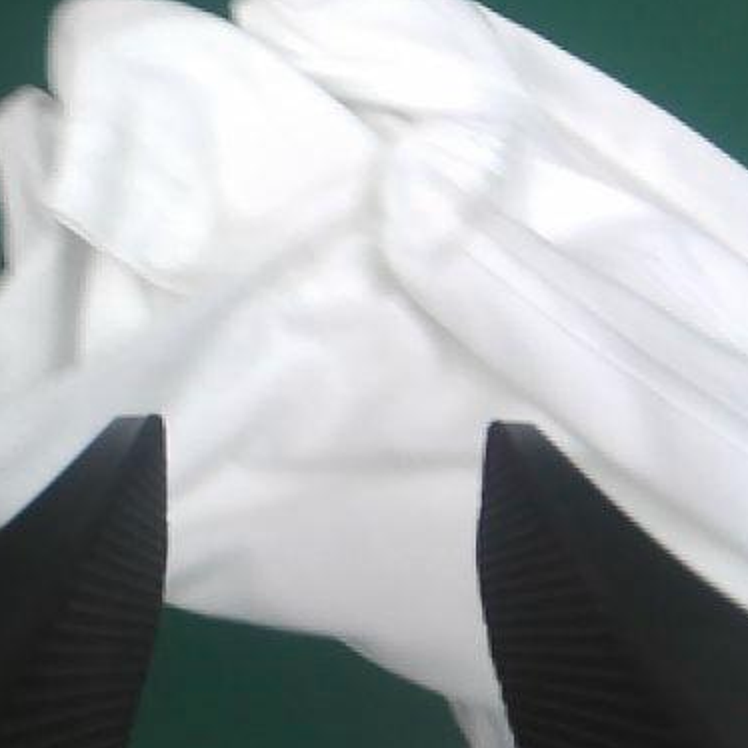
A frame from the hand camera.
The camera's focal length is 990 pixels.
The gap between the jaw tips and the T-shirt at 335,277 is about 6 inches.
